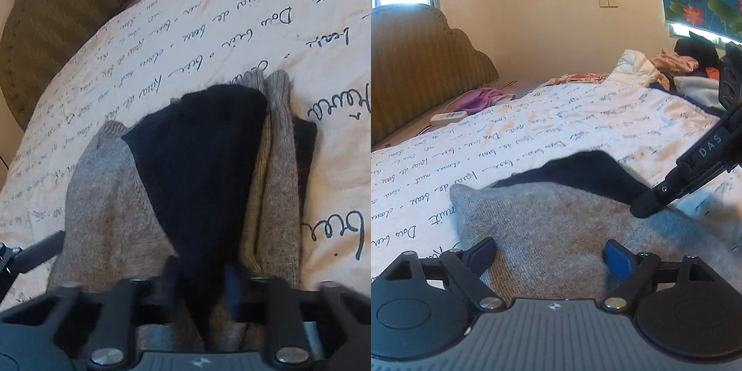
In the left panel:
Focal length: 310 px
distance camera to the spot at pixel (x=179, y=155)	18.8 cm
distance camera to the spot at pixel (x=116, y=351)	5.8 cm
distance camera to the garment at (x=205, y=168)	16.7 cm
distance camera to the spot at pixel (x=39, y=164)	57.5 cm
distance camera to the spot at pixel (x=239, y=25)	27.6 cm
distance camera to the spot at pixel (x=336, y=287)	8.2 cm
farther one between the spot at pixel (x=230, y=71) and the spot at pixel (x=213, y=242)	the spot at pixel (x=230, y=71)
